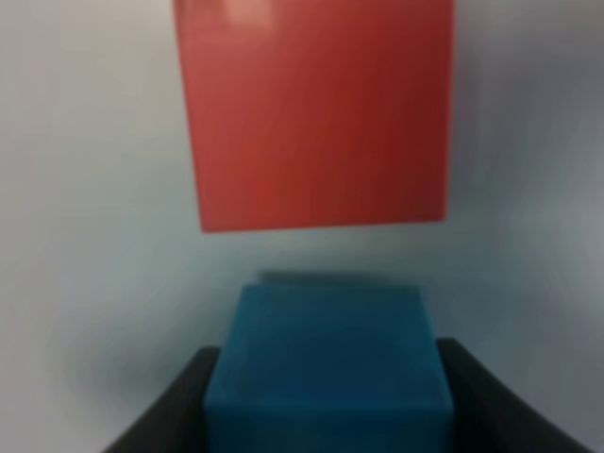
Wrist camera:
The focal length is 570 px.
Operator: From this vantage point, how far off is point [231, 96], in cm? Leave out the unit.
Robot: 10.4
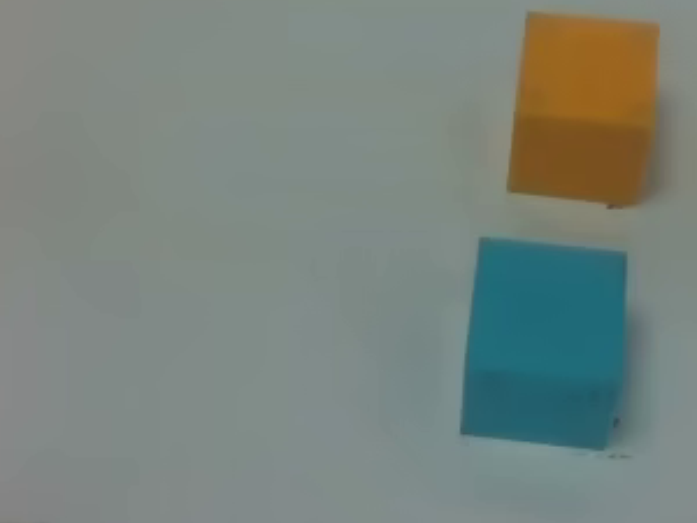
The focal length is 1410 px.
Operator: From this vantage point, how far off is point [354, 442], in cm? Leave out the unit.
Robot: 38.7
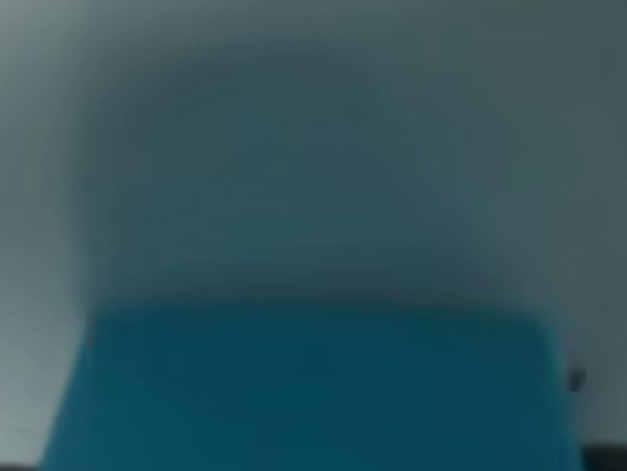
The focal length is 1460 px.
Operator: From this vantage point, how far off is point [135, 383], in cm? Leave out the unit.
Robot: 12.5
